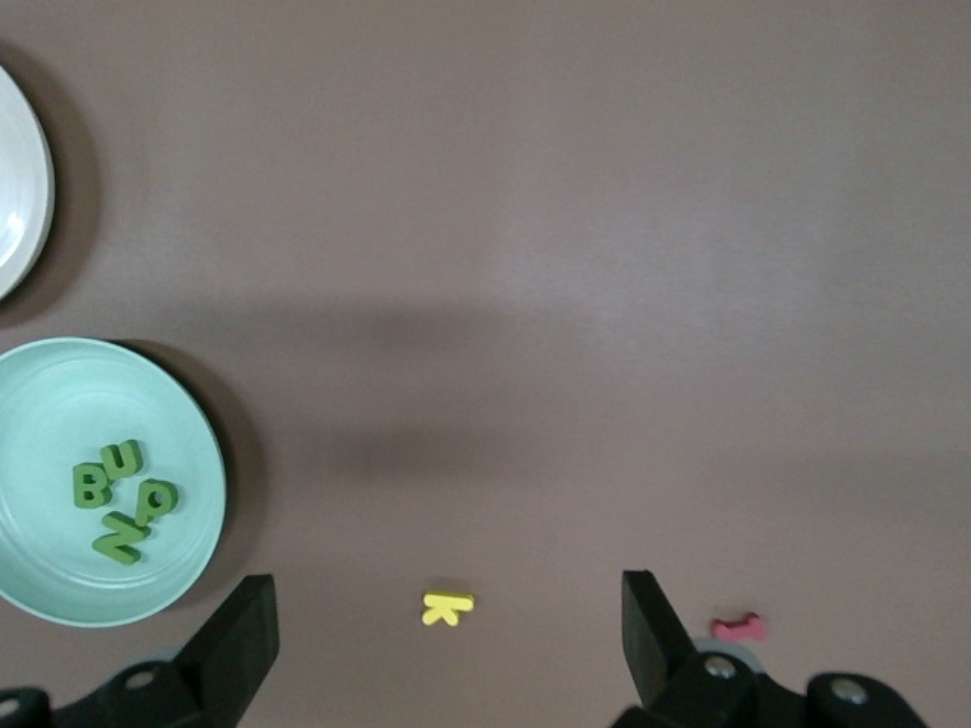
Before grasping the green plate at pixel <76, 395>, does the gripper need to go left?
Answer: Yes.
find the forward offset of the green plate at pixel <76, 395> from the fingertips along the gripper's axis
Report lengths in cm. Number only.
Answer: 24.3
